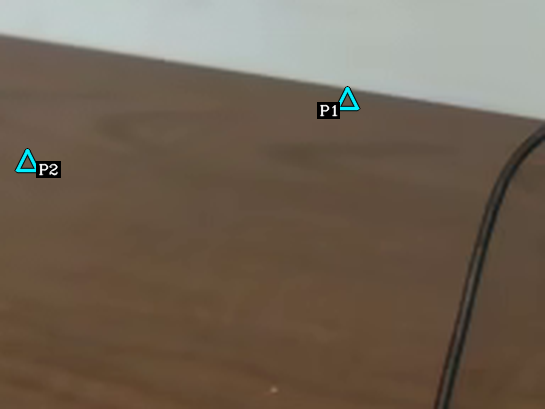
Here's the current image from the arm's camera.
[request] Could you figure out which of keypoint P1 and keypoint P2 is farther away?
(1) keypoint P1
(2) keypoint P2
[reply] (1) keypoint P1
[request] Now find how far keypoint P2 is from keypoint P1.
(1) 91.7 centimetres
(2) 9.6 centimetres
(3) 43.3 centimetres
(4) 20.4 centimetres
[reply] (4) 20.4 centimetres
